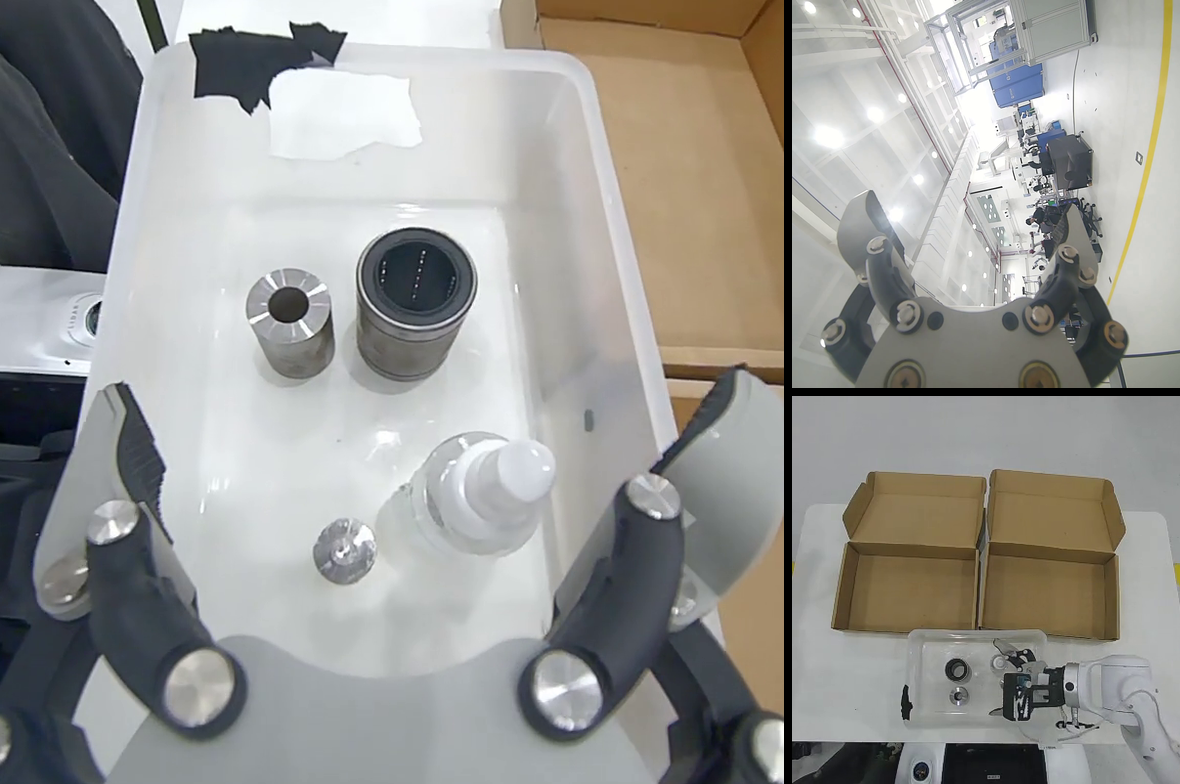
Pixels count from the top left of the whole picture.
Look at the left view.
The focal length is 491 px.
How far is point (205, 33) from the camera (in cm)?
20.5
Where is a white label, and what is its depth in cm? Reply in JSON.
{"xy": [341, 114], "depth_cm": 24.3}
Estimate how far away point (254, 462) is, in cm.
24.7
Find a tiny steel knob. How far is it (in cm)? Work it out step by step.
Position in the image: (341, 548)
Opposite edges: (324, 529), (368, 573)
Size in the image = sqrt((368 - 324)^2 + (573 - 529)^2) = 62 px
Actual size: about 2.4 cm
Depth = focal length * actual size / size in the image = 491 * 2.4 / 62 = 19.0 cm
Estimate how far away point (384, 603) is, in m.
0.229
